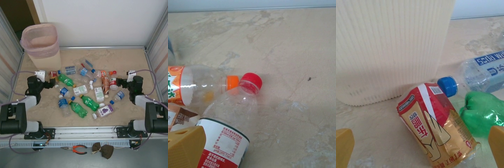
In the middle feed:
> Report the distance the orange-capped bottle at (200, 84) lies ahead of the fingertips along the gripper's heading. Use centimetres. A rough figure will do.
11 centimetres ahead.
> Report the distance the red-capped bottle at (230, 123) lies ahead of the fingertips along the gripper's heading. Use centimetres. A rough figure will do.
4 centimetres ahead.
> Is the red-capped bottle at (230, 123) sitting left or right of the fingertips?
left
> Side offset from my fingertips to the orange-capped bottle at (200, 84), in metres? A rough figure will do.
0.11 metres left to line up with the orange-capped bottle at (200, 84).
